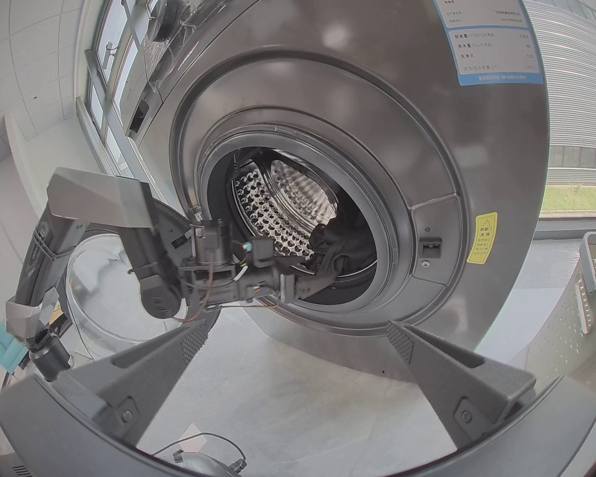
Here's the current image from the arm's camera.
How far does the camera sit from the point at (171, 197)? Depth: 0.355 meters.
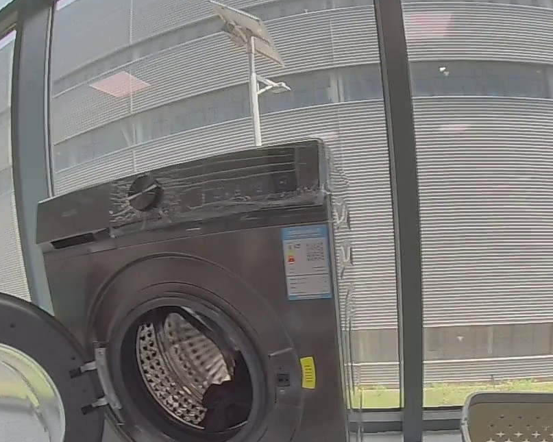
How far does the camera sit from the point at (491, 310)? Depth: 0.988 meters.
